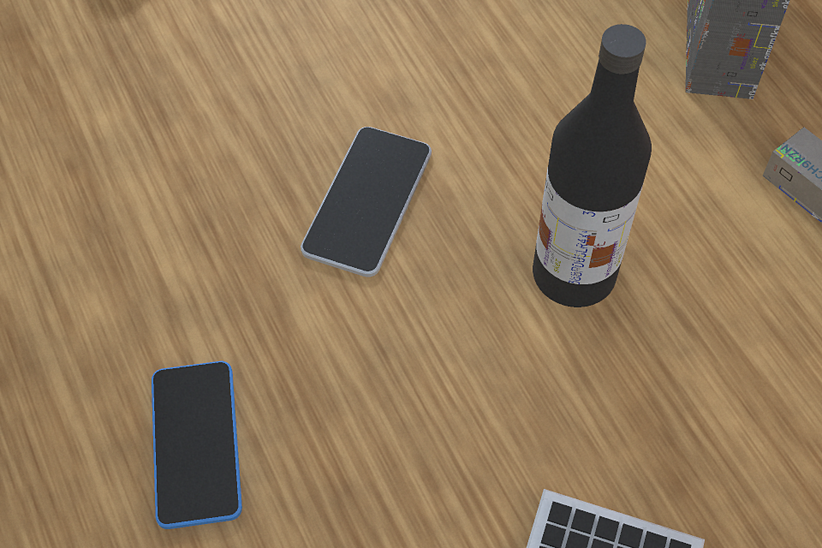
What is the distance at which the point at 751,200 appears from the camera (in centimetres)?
108.6

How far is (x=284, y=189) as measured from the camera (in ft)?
3.602

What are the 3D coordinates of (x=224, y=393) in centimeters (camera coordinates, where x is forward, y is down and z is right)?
(97.9, 10.1, -15.7)

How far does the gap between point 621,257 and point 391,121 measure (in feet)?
0.928

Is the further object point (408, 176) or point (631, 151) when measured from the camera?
point (408, 176)

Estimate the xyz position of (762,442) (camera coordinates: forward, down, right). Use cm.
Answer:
(96.1, 13.9, 29.1)

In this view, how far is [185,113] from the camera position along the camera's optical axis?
1.147m

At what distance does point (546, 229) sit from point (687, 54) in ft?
1.070

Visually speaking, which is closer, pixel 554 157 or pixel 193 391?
pixel 554 157

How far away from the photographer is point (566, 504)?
0.920 metres

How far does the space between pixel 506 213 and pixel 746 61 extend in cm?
27.3

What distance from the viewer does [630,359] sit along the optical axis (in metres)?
1.002

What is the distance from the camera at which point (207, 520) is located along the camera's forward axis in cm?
92.3

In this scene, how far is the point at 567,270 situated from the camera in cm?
98.1

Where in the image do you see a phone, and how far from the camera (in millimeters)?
(366, 201), 1080 millimeters

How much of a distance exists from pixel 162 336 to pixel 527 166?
1.236 feet

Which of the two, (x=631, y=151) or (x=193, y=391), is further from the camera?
(x=193, y=391)

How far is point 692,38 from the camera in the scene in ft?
3.767
